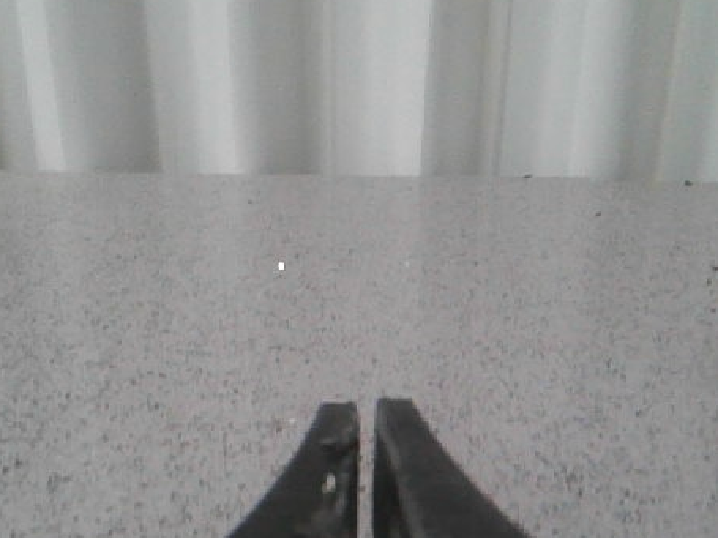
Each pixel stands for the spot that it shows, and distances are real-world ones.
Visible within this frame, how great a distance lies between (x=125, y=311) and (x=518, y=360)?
0.645ft

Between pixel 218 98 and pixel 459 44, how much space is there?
19.3 cm

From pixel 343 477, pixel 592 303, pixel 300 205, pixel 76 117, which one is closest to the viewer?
pixel 343 477

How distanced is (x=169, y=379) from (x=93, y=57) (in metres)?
0.373

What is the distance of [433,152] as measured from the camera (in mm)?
636

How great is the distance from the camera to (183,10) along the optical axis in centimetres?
59.4

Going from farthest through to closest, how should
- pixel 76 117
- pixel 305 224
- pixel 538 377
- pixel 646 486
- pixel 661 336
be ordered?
1. pixel 76 117
2. pixel 305 224
3. pixel 661 336
4. pixel 538 377
5. pixel 646 486

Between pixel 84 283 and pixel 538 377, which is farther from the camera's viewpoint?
pixel 84 283

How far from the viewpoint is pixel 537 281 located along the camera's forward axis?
0.434 meters

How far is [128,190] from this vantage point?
0.607 metres

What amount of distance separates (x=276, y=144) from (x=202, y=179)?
0.067 metres

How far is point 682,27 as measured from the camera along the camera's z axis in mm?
604

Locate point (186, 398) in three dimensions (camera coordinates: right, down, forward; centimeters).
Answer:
(-7.0, 5.2, 31.6)

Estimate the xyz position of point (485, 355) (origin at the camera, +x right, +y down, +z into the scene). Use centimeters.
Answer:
(5.7, 3.9, 35.1)

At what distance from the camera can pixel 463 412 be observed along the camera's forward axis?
30.6 cm

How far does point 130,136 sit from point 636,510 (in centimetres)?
51.9

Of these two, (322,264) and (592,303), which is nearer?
(592,303)

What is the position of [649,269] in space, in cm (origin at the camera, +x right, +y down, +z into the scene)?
(16.9, 0.0, 45.4)

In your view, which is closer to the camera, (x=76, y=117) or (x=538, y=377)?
(x=538, y=377)

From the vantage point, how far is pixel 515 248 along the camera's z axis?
0.486 m

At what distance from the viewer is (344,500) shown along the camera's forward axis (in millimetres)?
83

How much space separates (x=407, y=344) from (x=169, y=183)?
0.330 meters

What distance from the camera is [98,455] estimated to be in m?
0.280
